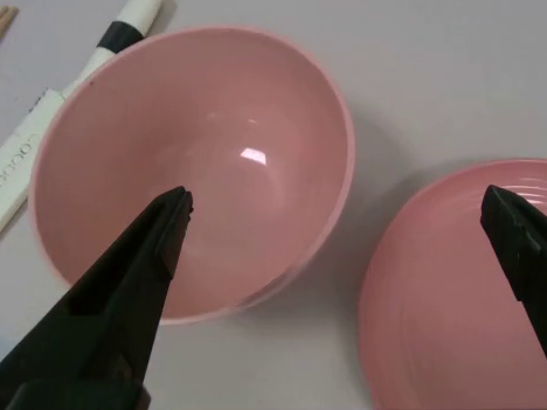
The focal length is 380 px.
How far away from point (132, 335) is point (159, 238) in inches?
1.03

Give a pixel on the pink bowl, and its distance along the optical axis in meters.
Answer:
[208,148], 0.248 meters

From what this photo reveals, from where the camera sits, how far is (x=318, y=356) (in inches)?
7.80

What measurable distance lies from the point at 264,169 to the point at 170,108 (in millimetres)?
65

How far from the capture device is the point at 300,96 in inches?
7.78

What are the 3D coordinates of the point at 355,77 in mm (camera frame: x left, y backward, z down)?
(-56, -255, -86)

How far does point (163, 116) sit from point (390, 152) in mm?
136

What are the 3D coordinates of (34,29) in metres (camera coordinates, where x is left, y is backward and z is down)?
(0.197, -0.338, -0.145)

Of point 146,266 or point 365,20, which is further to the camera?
point 365,20

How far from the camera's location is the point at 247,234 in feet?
0.756

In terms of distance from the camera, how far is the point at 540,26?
0.240 metres

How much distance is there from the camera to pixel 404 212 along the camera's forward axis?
0.196 metres

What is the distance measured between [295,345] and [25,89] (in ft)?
0.930

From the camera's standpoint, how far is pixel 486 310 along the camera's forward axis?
0.623 feet

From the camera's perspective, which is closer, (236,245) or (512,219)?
(512,219)

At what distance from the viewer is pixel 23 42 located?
0.335 meters

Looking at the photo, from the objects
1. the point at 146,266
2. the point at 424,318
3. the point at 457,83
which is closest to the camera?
the point at 146,266

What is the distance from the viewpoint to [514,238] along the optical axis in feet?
0.326
